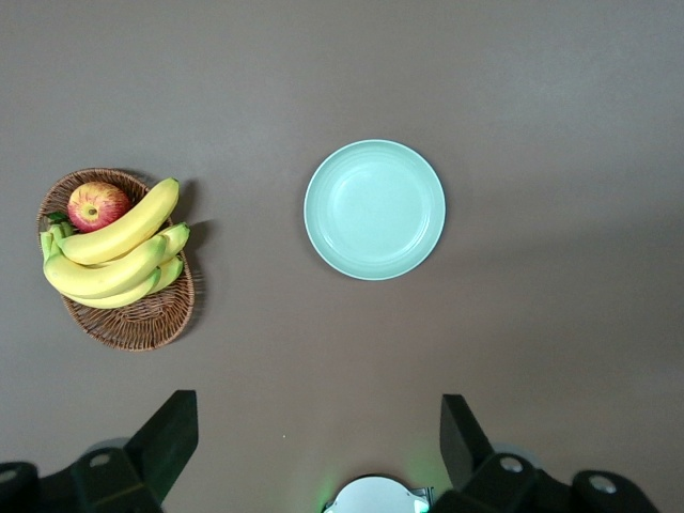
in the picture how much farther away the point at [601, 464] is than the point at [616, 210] 0.095 metres
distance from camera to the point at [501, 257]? 0.622 metres
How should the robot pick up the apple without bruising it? Close the gripper gently around its sides and lift it slowly, using only enough force to keep it from slipping.
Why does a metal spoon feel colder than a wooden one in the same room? Metal conducts heat away from your hand faster than wood does, even though both are at the same temperature.
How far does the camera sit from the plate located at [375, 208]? 0.607 metres
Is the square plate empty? It's empty, but it's round, not square.
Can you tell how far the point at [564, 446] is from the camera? 0.691 metres
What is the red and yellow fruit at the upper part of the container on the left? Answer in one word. Apple
